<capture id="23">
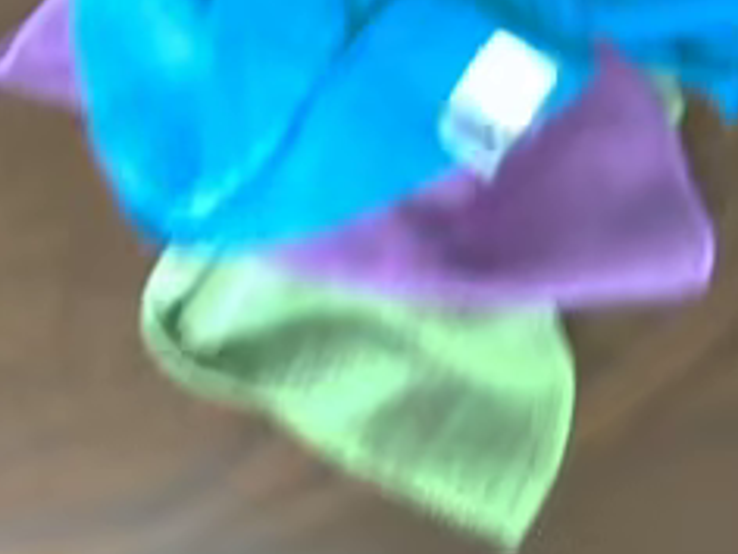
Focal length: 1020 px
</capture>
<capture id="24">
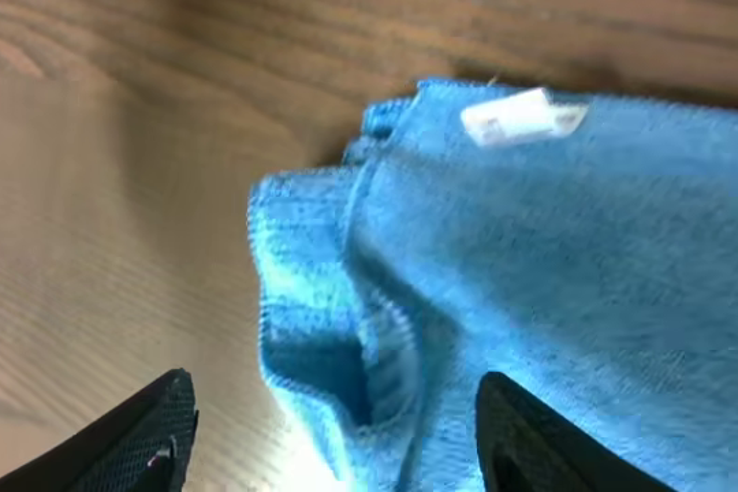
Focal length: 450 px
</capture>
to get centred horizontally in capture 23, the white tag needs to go left.
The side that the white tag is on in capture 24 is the right.
